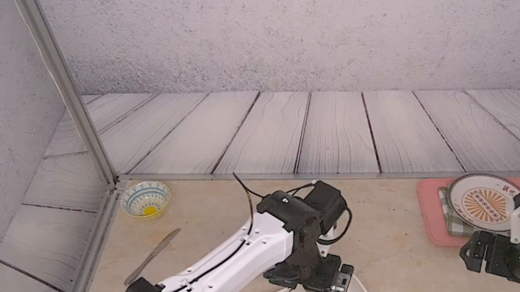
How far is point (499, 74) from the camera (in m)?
1.051
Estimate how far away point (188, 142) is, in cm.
119.6
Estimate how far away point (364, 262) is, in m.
1.063
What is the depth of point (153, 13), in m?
0.942
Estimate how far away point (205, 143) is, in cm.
121.0
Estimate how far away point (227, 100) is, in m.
1.101
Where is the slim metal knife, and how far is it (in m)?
(172, 234), 1.135 m
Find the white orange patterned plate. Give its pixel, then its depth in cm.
(480, 201), 116.2 cm
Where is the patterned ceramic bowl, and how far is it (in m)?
(144, 199), 1.164 m
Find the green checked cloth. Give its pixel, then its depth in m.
(455, 227), 1.106 m
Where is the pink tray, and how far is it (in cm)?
(430, 211), 115.3 cm
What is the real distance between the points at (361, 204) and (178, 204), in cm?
47.1
